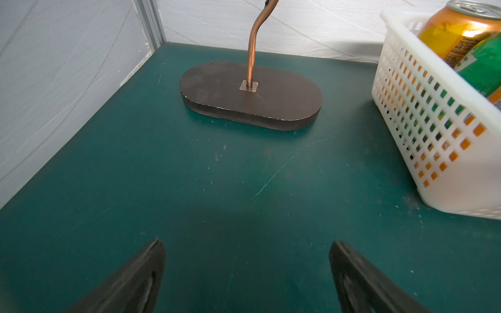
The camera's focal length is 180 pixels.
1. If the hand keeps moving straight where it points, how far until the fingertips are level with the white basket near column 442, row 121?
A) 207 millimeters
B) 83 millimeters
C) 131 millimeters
B) 83 millimeters
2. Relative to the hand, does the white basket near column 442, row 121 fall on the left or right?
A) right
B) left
A) right
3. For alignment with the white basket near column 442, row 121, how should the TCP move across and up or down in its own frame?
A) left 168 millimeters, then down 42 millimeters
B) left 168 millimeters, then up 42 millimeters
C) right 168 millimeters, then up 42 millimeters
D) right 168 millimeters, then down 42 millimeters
C) right 168 millimeters, then up 42 millimeters
